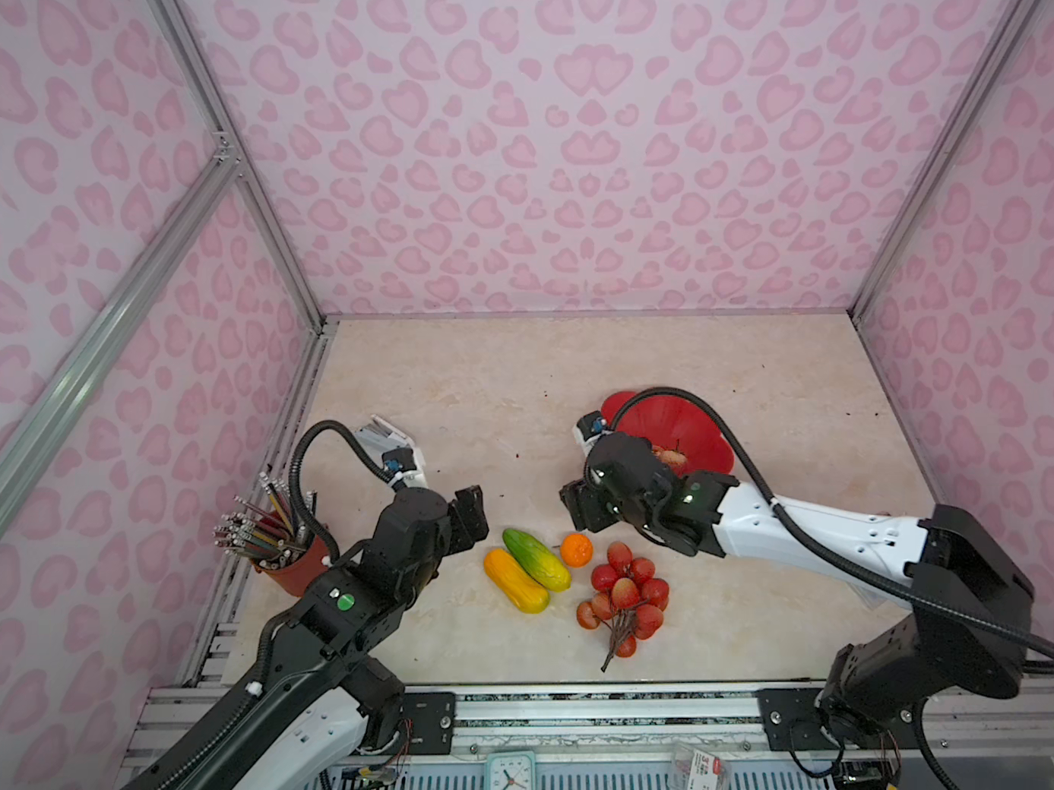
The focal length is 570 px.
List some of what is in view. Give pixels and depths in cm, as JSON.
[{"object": "red lychee bunch fake fruit", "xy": [628, 599], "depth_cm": 76.6}]
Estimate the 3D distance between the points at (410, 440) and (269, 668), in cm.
53.0
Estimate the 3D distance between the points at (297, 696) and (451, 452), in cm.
55.6
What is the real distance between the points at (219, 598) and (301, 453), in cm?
54.9
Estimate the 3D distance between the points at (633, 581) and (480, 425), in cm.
41.6
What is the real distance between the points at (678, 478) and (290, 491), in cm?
40.7
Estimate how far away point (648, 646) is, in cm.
80.8
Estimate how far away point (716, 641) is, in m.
0.817
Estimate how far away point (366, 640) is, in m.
0.528
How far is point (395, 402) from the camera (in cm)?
109.4
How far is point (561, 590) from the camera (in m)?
0.841
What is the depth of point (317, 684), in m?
0.503
